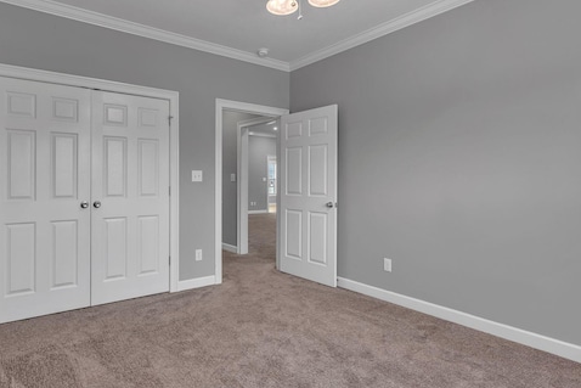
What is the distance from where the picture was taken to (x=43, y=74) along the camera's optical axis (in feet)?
9.43

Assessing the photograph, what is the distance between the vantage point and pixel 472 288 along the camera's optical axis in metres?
3.08

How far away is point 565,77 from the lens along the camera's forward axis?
2571mm

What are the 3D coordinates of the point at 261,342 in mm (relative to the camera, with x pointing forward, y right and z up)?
(2658, -215, -1066)

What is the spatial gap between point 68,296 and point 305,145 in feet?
9.31

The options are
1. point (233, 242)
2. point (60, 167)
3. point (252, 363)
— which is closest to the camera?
point (252, 363)

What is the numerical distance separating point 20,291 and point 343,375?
8.54ft

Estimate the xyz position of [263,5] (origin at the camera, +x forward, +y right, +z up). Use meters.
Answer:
(3.06, -0.24, 1.61)

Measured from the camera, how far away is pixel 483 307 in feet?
9.90

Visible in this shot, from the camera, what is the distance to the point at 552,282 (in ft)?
8.78

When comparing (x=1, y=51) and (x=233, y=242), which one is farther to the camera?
(x=233, y=242)

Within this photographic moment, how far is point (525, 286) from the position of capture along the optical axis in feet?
9.16

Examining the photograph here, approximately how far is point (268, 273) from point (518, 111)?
3111 millimetres

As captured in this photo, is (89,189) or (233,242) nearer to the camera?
(89,189)

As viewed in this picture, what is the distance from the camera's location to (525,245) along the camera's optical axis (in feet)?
9.13

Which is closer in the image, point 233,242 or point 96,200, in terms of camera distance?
point 96,200

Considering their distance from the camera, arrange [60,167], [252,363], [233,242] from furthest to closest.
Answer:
[233,242], [60,167], [252,363]

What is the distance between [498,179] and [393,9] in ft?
5.50

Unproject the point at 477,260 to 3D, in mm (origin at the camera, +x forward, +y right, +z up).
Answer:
(3042, 1460, -524)

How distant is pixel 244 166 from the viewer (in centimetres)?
590

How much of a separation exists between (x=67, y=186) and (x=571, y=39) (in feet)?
12.9

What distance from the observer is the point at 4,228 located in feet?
8.99

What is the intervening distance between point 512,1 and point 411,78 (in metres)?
0.90
